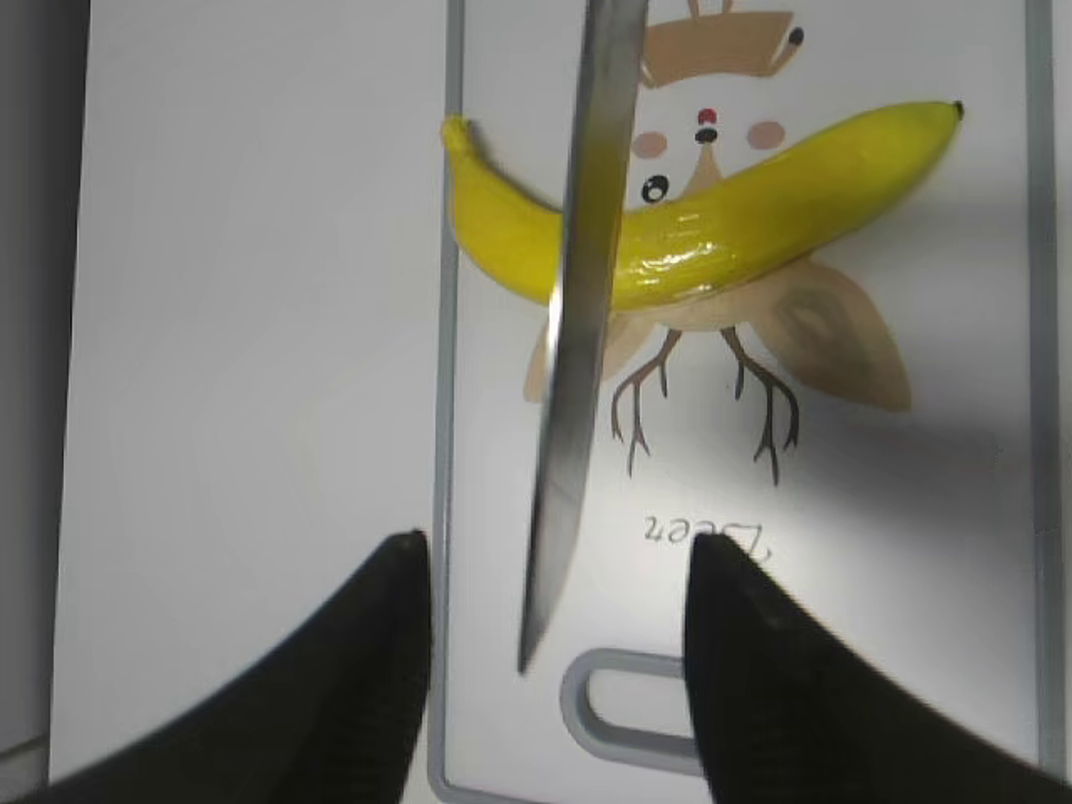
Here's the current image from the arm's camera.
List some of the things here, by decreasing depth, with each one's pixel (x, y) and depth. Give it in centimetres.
white cutting board: [908, 535], 28.2 cm
yellow banana: [834, 181], 26.6 cm

